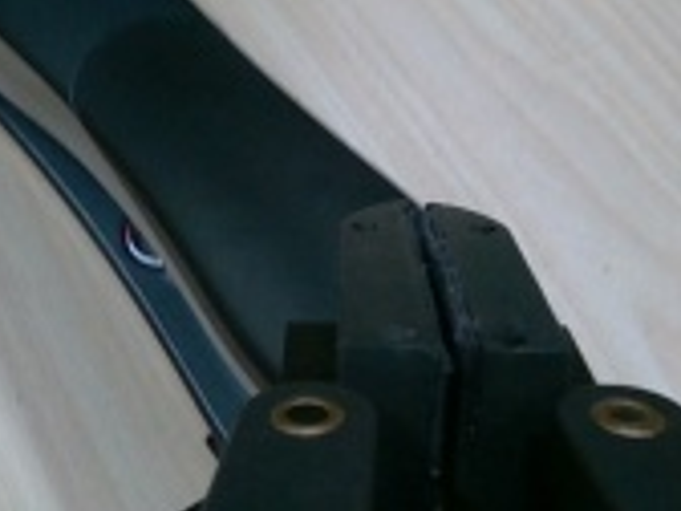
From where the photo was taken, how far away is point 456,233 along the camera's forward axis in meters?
0.10

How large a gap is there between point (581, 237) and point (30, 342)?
14.6 centimetres

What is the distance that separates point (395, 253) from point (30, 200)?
171 millimetres

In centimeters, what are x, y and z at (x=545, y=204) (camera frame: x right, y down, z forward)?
(5.6, -1.4, 24.0)

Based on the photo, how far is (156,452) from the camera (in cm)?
21.3

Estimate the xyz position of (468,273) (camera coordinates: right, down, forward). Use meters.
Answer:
(0.013, 0.002, 0.090)

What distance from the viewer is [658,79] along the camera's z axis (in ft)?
0.84

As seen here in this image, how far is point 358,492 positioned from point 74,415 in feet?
0.55

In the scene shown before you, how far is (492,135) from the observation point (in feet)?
0.81

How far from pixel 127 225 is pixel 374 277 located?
0.13m

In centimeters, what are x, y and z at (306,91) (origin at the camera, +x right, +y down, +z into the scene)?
(-1.0, -4.7, 25.3)

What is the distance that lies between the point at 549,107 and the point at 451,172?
0.118ft

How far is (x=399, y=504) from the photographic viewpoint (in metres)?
0.08

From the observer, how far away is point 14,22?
0.18 meters

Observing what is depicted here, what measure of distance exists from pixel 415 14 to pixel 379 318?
0.20m

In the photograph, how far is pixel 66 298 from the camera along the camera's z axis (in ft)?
0.75

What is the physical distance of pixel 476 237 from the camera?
9.8cm

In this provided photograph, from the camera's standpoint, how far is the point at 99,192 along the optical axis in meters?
0.21
